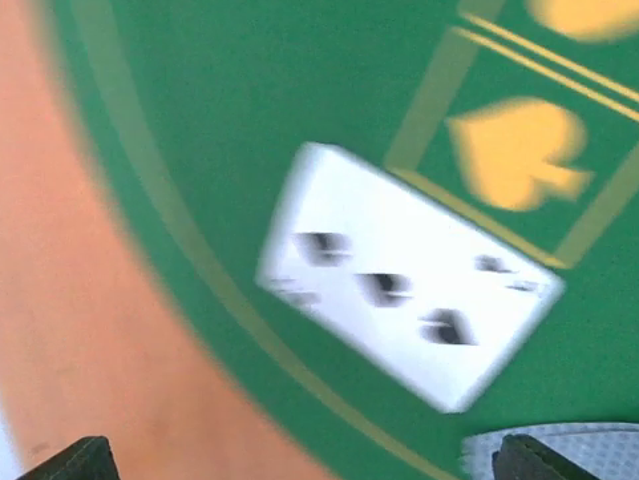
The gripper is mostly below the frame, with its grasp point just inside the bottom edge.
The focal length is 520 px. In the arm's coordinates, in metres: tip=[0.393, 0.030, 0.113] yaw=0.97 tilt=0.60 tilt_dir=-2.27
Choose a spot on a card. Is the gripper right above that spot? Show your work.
Card: at (423, 291)
Where the gripper would land: (464, 302)
Offset right in the image ≈ -0.014 m
Offset up in the image ≈ 0.000 m
Image right, in the arm's axes = (cos(yaw), sin(yaw)) = (cos(0.97), sin(0.97)) = (0.565, 0.825)
Image up, in the arm's axes = (-sin(yaw), cos(yaw)) = (-0.825, 0.565)
Move = offset right × image right + offset up × image up = -0.014 × (0.565, 0.825) + 0.000 × (-0.825, 0.565) = (-0.008, -0.012) m
Target = tip + move = (0.393, 0.030) + (-0.008, -0.012) = (0.385, 0.018) m
Distance to move = √((-0.008)² + (-0.012)²) = 0.014 m
Lined up (within 0.02 m)? 0.014 < 0.02, so yes
